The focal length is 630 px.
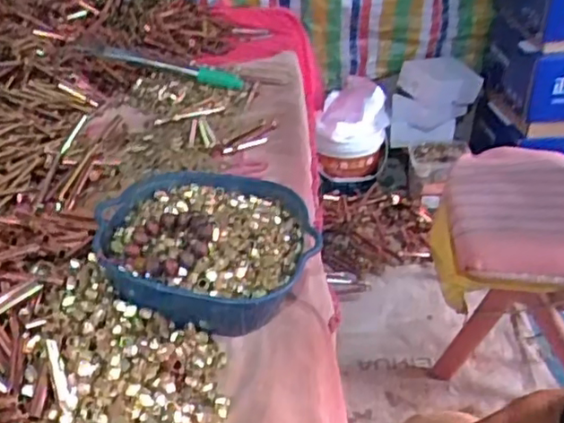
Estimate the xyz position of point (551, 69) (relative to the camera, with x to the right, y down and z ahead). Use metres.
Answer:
(0.658, -0.347, 1.588)

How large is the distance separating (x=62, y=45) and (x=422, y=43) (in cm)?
111.7

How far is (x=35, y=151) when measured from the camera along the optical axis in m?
0.95

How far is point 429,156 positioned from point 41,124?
3.243ft

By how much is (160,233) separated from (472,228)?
64.4 cm

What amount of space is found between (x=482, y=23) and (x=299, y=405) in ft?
5.23

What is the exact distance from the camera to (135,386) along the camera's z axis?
555 mm

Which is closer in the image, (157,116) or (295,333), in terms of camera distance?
(295,333)

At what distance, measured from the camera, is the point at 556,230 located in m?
1.10

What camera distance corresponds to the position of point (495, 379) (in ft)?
4.10

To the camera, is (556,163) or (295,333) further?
(556,163)

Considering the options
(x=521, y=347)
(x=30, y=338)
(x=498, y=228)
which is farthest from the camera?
(x=521, y=347)

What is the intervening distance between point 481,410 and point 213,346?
0.75 metres

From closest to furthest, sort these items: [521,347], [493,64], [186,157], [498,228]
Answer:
[186,157] < [498,228] < [521,347] < [493,64]

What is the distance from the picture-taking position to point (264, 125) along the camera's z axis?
112.0 cm

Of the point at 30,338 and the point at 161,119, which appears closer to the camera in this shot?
the point at 30,338

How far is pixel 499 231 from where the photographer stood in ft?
3.60

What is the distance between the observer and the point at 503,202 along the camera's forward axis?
1.19 meters

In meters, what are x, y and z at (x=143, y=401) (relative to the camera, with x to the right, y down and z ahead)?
(-0.122, 0.166, 0.548)

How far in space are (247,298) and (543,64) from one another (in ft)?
4.19

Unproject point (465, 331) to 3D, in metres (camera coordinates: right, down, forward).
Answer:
(0.328, 0.214, 1.155)

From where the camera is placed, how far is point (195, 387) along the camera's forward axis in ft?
1.92

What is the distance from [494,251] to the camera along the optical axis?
1.04m
